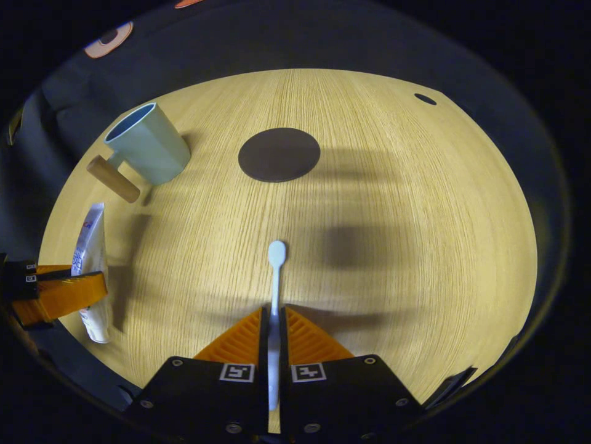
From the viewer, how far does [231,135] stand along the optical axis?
21.7 centimetres

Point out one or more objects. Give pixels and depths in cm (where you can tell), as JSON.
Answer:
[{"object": "white toothbrush", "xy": [276, 272], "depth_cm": 13.9}, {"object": "dark round coaster", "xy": [279, 154], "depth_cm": 19.2}, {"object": "toothpaste", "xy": [90, 246]}, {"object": "cup", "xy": [149, 145], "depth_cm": 14.1}]

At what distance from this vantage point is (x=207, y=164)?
197 millimetres

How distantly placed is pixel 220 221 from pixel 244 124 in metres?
0.159

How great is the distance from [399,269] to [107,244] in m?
0.318

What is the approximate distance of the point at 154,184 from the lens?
188 mm

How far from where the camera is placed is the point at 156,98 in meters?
0.374

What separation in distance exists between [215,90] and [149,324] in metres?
0.481

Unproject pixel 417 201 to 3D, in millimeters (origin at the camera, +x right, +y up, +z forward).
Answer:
(117, 22, 161)

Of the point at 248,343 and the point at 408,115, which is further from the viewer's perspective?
the point at 408,115

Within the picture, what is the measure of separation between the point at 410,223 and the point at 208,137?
0.854ft

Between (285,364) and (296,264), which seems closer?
(285,364)

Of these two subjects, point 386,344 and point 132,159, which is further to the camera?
point 132,159

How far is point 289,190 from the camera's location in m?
0.173

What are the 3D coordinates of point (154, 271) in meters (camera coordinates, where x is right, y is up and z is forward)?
(-0.131, -0.052, 0.144)

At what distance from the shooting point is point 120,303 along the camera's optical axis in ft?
0.419

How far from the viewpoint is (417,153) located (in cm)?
18.9

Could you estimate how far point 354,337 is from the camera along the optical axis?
116 mm
